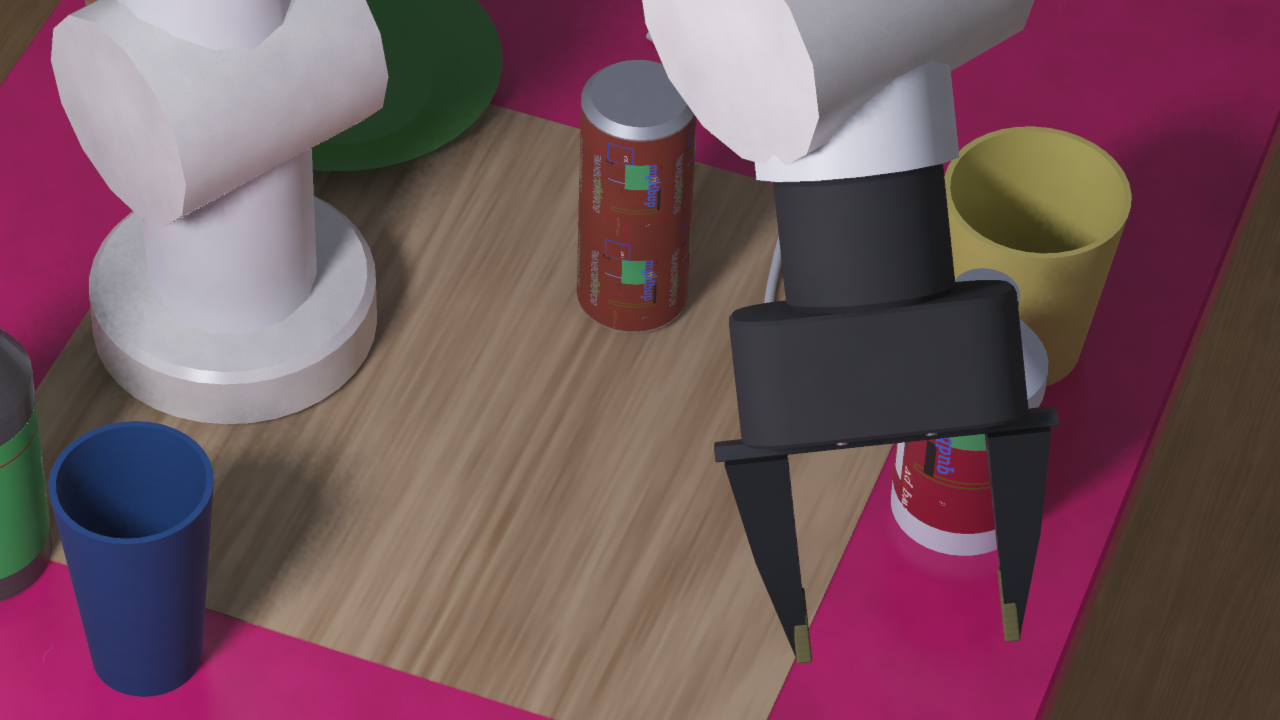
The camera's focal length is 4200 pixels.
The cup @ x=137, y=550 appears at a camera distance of 5.7 feet.
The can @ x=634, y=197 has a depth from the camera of 6.3 feet.
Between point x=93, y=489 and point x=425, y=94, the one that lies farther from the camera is point x=425, y=94.
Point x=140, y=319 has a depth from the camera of 6.4 feet.
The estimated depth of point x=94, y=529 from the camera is 6.0 feet.
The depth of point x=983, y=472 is 6.1 feet.
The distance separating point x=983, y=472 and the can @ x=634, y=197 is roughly 0.7 feet.
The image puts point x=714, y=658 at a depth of 6.1 feet.
